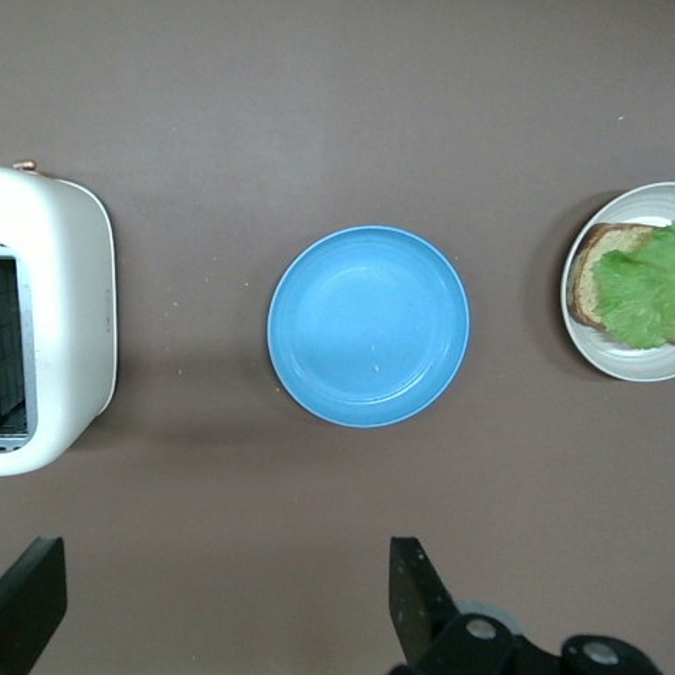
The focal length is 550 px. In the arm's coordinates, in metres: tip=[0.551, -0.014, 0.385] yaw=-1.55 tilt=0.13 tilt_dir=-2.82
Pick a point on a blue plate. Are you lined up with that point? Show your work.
Blue plate: pixel (367, 312)
Where the gripper would land: (238, 321)
Gap right in the image ≈ 0.129 m
Gap up in the image ≈ 0.006 m
Image right, in the arm's axes = (cos(yaw), sin(yaw)) = (cos(-1.55), sin(-1.55)) = (0.021, -1.000)
Image up, in the arm's axes = (-sin(yaw), cos(yaw)) = (1.000, 0.021)
Move = gap right × image right + gap up × image up = 0.129 × (0.021, -1.000) + 0.006 × (1.000, 0.021) = (0.009, -0.129) m
New position = tip + move = (0.551, -0.014) + (0.009, -0.129) = (0.560, -0.143) m
Distance to move = √(0.009² + (-0.129)²) = 0.129 m
Lined up (within 0.02 m)? 0.129 ≥ 0.02, so no
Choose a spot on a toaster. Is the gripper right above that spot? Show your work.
Toaster: pixel (21, 236)
Where the gripper would land: (238, 321)
Gap right in the image ≈ -0.142 m
Gap up in the image ≈ 0.092 m
Image right, in the arm's axes = (cos(yaw), sin(yaw)) = (cos(-1.55), sin(-1.55)) = (0.021, -1.000)
Image up, in the arm's axes = (-sin(yaw), cos(yaw)) = (1.000, 0.021)
Move = gap right × image right + gap up × image up = -0.142 × (0.021, -1.000) + 0.092 × (1.000, 0.021) = (0.089, 0.144) m
New position = tip + move = (0.551, -0.014) + (0.089, 0.144) = (0.640, 0.130) m
Distance to move = √(0.089² + 0.144²) = 0.169 m
Lined up (within 0.02 m)? 0.169 ≥ 0.02, so no
